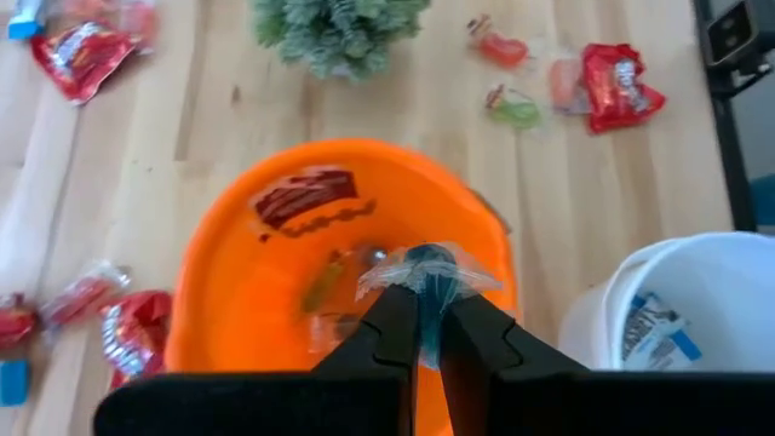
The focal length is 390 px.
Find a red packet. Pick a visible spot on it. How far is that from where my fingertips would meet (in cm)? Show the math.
Where the fingertips would meet: pixel (427, 290), depth ≈ 11.0 cm
Red packet: pixel (79, 56), depth ≈ 35.1 cm
Forward = object depth - fingertip depth = 35.1 - 11.0 = 24.1 cm
Right of the fingertips ≈ -29.2 cm
Down from the fingertips ≈ -16.9 cm
Straight-line distance = sqrt(forward^2 + right^2 + down^2) = sqrt(24.1^2 + (-29.2)^2 + (-16.9)^2) = 41.5 cm
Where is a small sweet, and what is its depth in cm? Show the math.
Position in the image: (501, 49)
Edges: (469, 22), (522, 62)
Size in pixels = sqrt((522 - 469)^2 + (62 - 22)^2) = 66 px
Physical size ≈ 6.6 cm
Depth = focal length * physical size / size in pixels = 390 * 6.6 / 66 = 39.0 cm
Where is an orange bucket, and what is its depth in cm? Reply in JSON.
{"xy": [343, 194], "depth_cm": 25.0}
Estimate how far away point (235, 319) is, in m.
0.221
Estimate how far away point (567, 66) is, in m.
0.366
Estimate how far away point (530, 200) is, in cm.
34.2
